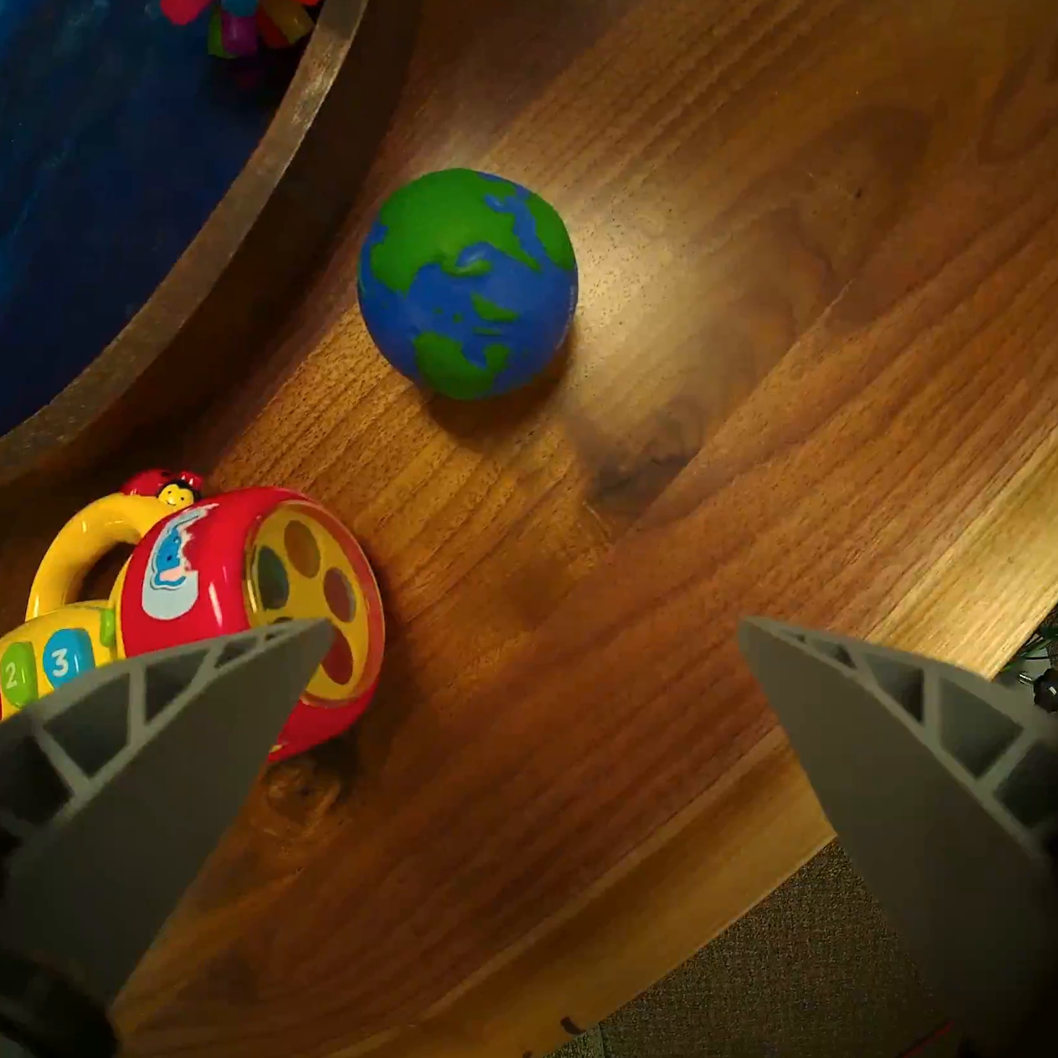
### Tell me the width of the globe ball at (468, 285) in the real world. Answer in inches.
The globe ball at (468, 285): about 2.4 inches.

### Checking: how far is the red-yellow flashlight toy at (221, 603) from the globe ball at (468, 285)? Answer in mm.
I get 97 millimetres.

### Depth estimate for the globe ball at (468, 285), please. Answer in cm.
Maybe 15.2 centimetres.

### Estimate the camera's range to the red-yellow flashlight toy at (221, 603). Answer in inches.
5.6 inches.

